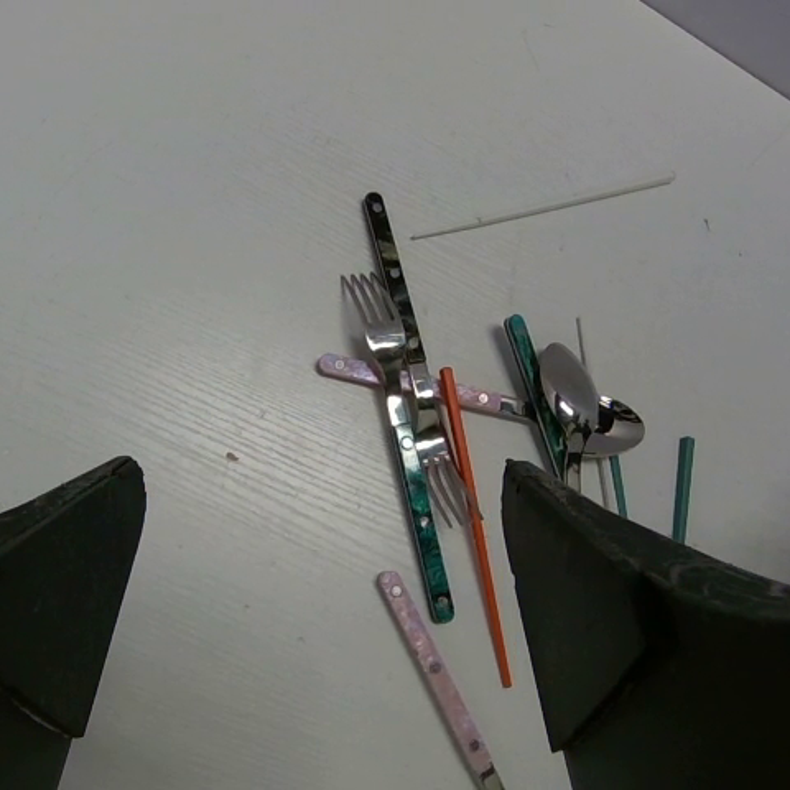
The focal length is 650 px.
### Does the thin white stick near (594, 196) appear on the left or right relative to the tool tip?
right

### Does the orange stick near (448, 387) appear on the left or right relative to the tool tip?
right

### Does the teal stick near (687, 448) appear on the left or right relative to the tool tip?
right

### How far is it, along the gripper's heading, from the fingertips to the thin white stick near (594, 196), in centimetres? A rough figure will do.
approx. 33 centimetres

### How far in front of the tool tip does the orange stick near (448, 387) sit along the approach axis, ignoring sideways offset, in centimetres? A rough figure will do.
approx. 17 centimetres

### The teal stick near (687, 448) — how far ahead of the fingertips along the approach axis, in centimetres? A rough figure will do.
approx. 17 centimetres

